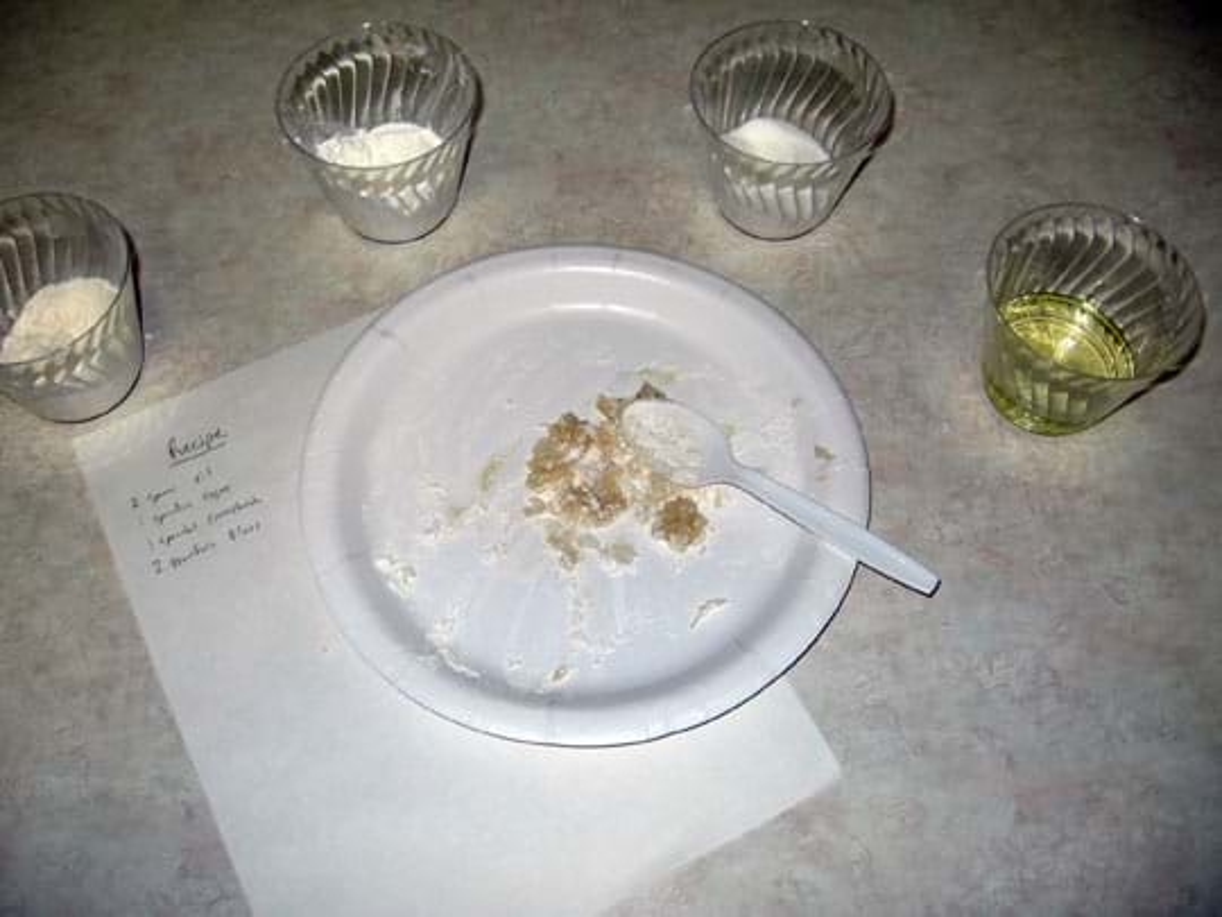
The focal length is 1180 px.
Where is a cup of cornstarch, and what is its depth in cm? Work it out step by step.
Position in the image: (383, 125)
Endpoints: (358, 30), (415, 238)
Size in pixels = √((415 - 358)² + (238 - 30)²) = 216 px
True size ≈ 9.2 cm
Depth = focal length × true size / size in pixels = 1180 × 9.2 / 216 = 50.3 cm
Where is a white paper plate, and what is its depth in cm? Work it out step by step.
Position in the image: (492, 560)
Endpoints: (302, 487), (867, 506)
Size in pixels = √((867 - 302)² + (506 - 487)²) = 565 px
True size ≈ 20.9 cm
Depth = focal length × true size / size in pixels = 1180 × 20.9 / 565 = 43.6 cm
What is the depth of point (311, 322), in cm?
48.7
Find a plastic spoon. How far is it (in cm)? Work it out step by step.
Position in the image: (718, 465)
Endpoints: (625, 410), (935, 587)
Size in pixels = √((935 - 625)² + (587 - 410)²) = 357 px
True size ≈ 13.3 cm
Depth = focal length × true size / size in pixels = 1180 × 13.3 / 357 = 44.0 cm
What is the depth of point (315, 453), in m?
0.43
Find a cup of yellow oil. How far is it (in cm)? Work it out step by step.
Position in the image: (1082, 315)
Endpoints: (1008, 420), (1148, 227)
Size in pixels = √((1148 - 1008)² + (420 - 227)²) = 238 px
True size ≈ 9.2 cm
Depth = focal length × true size / size in pixels = 1180 × 9.2 / 238 = 45.6 cm
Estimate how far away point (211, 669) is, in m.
0.42
